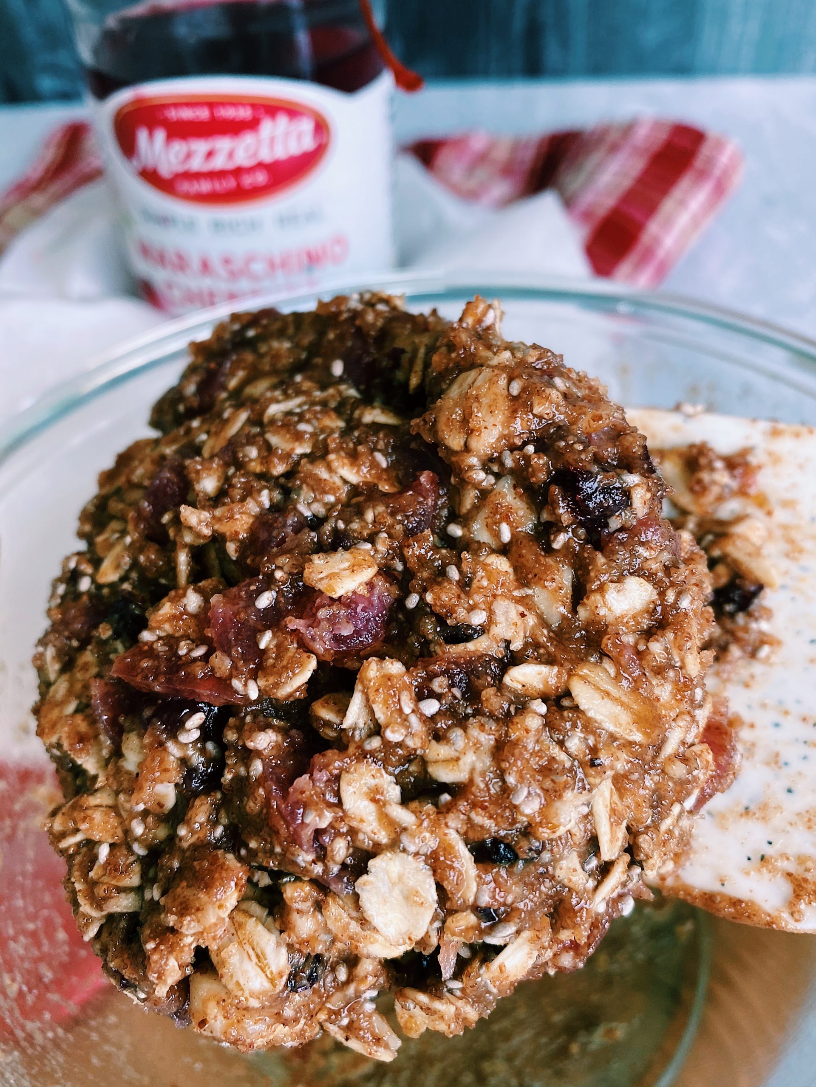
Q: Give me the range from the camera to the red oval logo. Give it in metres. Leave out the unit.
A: 0.397
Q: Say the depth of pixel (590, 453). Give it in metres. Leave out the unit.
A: 0.263
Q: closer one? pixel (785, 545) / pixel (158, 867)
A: pixel (158, 867)
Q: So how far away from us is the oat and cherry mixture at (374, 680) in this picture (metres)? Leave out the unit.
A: 0.256
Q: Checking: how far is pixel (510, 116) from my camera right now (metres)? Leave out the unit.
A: 0.566
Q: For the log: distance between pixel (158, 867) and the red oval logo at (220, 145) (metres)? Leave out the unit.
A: 0.209
